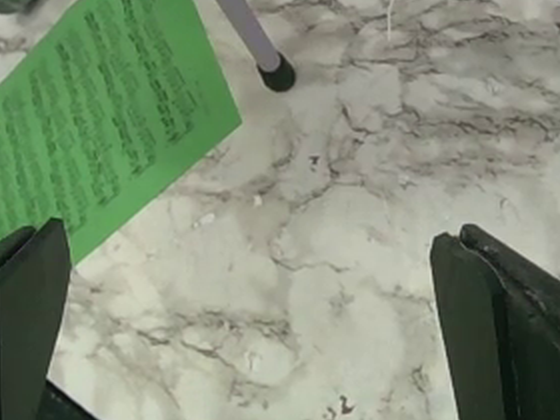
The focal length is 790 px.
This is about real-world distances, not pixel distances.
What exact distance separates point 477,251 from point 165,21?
477 mm

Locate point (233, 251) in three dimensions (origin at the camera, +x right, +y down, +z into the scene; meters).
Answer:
(-0.029, 0.024, 0.487)

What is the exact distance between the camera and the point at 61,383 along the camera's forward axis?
56.9 cm

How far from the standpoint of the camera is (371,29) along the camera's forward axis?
1.469ft

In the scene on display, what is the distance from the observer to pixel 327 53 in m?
0.466

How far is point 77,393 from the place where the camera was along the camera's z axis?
556 millimetres

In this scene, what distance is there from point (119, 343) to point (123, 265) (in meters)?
0.052

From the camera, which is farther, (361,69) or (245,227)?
(245,227)

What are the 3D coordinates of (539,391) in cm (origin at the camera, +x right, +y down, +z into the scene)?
(3.0, 2.1, 9.2)

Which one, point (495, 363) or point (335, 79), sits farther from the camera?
point (335, 79)

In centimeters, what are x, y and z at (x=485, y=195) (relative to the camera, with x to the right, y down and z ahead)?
(10.2, -0.8, 38.9)

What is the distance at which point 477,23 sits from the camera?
40.6 cm

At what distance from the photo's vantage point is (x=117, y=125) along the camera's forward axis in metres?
0.579

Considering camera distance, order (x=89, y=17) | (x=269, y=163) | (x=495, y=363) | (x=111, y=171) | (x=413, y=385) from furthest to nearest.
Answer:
1. (x=89, y=17)
2. (x=111, y=171)
3. (x=269, y=163)
4. (x=413, y=385)
5. (x=495, y=363)

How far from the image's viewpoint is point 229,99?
0.511 meters

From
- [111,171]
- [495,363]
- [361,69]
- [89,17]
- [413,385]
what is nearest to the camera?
[495,363]

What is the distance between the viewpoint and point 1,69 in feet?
2.285

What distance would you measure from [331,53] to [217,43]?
0.098m

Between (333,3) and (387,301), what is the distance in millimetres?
183

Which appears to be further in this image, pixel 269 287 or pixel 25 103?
pixel 25 103

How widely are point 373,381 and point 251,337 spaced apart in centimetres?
8.7

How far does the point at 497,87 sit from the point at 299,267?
0.150m

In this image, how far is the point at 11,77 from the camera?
684 mm
